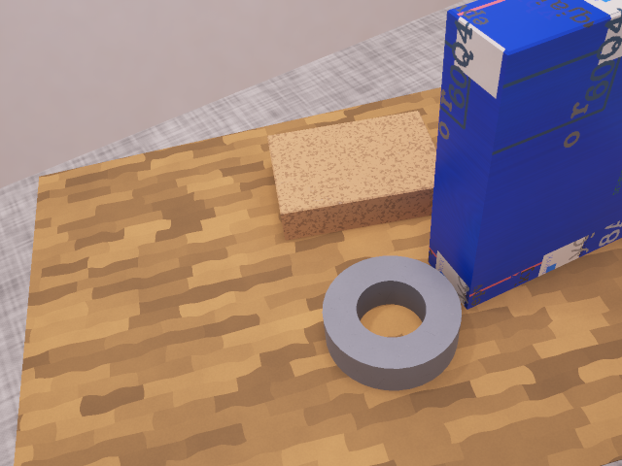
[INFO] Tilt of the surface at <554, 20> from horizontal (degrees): 0°
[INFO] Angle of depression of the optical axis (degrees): 47°
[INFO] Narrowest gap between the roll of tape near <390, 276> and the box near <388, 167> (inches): 1.5 in
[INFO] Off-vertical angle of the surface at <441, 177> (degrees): 0°
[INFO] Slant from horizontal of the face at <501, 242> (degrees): 90°
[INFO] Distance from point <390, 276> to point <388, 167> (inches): 2.9 in
